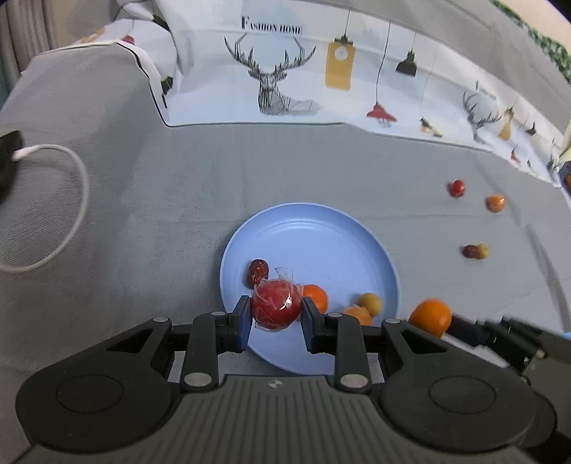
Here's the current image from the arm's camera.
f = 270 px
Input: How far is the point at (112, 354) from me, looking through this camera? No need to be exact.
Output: 6cm
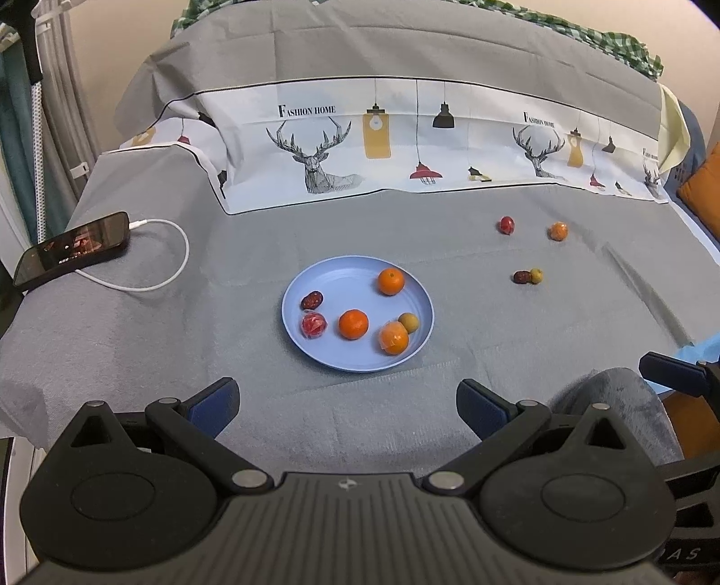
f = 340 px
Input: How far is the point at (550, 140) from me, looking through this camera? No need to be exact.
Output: 73cm
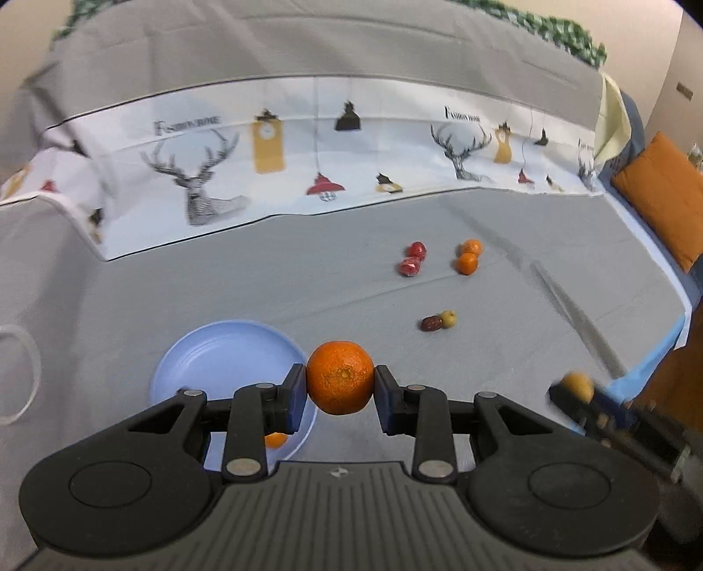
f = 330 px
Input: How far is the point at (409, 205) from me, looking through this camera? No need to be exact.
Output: 64cm
